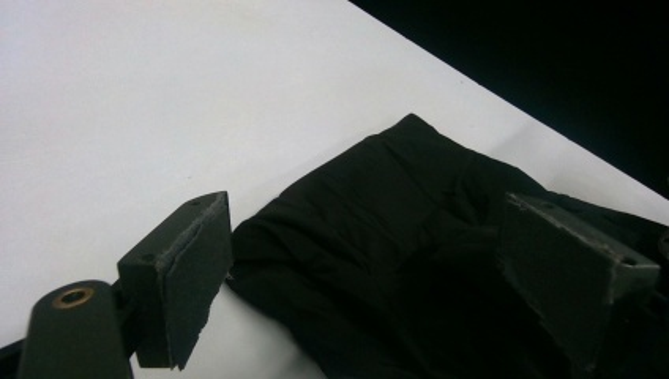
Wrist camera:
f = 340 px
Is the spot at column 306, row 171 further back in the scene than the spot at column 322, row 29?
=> no
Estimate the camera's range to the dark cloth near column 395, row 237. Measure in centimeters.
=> ~19.0 cm
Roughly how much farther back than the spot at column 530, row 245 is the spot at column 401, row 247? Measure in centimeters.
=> ~10.7 cm
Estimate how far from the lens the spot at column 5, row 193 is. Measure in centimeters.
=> ~14.6 cm
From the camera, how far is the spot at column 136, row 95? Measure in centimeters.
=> ~21.8 cm
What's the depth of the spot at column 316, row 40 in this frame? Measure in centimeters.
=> ~37.3 cm
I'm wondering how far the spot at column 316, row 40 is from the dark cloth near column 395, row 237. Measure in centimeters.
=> ~26.9 cm
